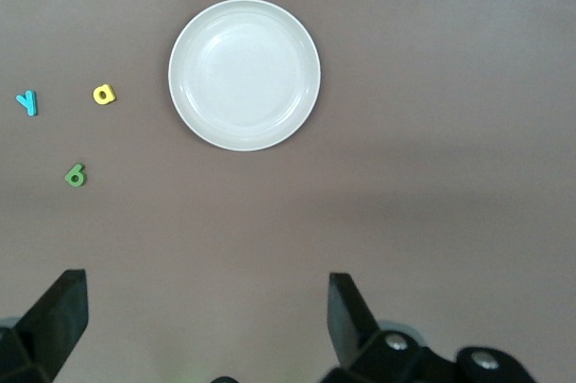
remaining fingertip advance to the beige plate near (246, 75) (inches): 16
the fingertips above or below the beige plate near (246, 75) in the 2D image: below
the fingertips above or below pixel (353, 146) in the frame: below
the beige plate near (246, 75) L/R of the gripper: right
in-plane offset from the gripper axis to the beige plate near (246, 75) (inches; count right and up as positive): [1, 4]
